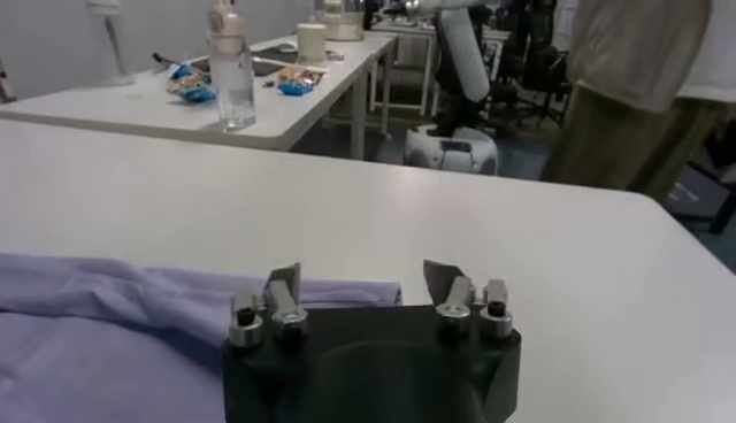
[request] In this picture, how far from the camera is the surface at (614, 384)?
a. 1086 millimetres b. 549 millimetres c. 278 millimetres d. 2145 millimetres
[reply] c
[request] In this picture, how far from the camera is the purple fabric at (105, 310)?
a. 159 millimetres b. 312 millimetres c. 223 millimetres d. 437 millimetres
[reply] b
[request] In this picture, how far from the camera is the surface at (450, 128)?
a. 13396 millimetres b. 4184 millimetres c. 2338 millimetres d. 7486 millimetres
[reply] c
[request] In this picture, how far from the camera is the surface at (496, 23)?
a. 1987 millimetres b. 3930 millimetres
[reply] b
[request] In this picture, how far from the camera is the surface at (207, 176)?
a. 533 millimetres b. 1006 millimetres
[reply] a
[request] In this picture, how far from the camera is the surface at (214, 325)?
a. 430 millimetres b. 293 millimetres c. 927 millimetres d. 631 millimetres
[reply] b
